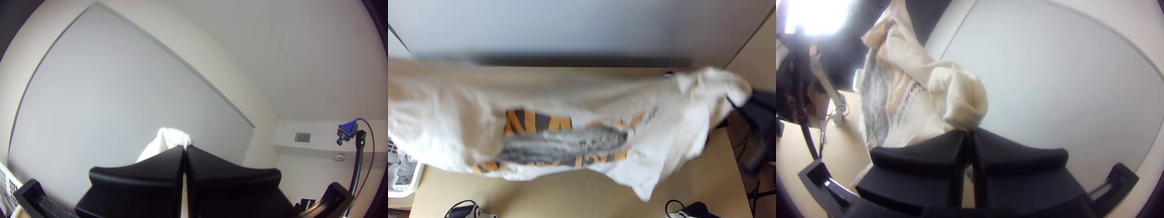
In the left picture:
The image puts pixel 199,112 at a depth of 104.4 cm.
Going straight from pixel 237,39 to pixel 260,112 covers 86.9 cm.
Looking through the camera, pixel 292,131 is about 148.6 cm away.
